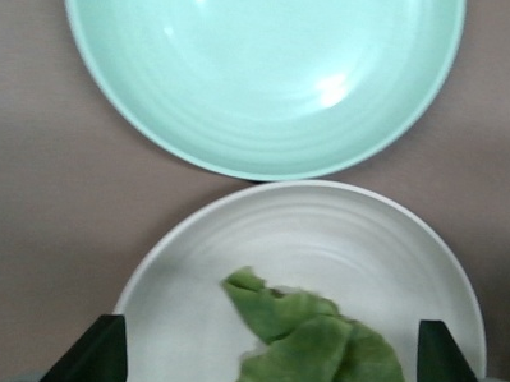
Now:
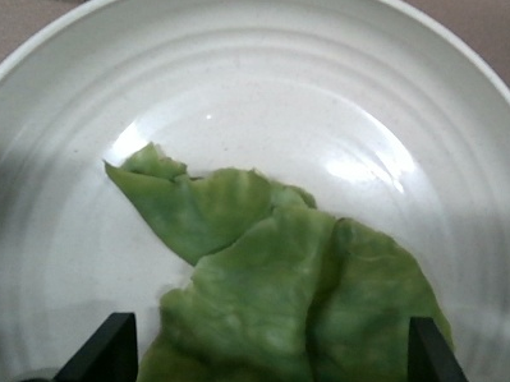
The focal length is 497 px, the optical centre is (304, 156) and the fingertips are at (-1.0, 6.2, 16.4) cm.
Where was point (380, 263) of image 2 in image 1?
[373, 351]
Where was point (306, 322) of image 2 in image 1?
out of view
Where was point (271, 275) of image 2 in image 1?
[314, 357]
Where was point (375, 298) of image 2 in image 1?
[368, 372]
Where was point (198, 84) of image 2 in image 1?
[280, 234]
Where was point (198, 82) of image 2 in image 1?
[280, 233]
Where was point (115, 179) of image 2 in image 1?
[226, 289]
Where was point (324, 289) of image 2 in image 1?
[341, 365]
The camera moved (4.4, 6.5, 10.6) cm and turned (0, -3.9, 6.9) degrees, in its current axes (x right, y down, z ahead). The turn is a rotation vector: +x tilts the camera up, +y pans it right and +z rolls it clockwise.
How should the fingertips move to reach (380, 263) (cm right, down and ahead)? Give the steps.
Match in image 1: (373, 351)
Lens distortion: small
Corrected for the turn = (373, 351) rotated by (0, 3.9, -6.9) degrees = (431, 342)
Parallax in y = 342 - 263 = 79 px
Pixels from centre = 342 - 156 = 186 px
Depth = (focal length · move down - pixels from centre · move ahead) / parallax = (497 · 6.5 - 186 · 10.6) / 79 = (3230.5 - 1971.6) / 79 = 1258.9 / 79 = 15.9 cm
Right of the camera = (x - centre x) · depth / focal length = (380 - 304) · 15.9 / 497 = 2.4 cm
Down from the camera = (y - centre y) · depth / focal length = (263 - 156) · 15.9 / 497 = 3.4 cm
From the fingertips = (right, down, depth) - fingertips = (2.4, 3.4, 15.9) - (-1.0, 6.2, 16.4) = (3.4, -2.8, -0.5) cm
Between the fingers? no
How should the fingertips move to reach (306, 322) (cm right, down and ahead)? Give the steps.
Match in image 1: out of view, so can't triangulate
Depth by eye ≈ 14.6 cm
Right of the camera = (x - centre x) · depth / focal length = (306 - 304) · 14.6 / 497 = 0.1 cm
Down from the camera = (y - centre y) · depth / focal length = (322 - 156) · 14.6 / 497 = 4.9 cm
From the fingertips = (right, down, depth) - fingertips = (0.1, 4.9, 14.6) - (-1.0, 6.2, 16.4) = (1.1, -1.3, -1.8) cm
Between the fingers? maybe
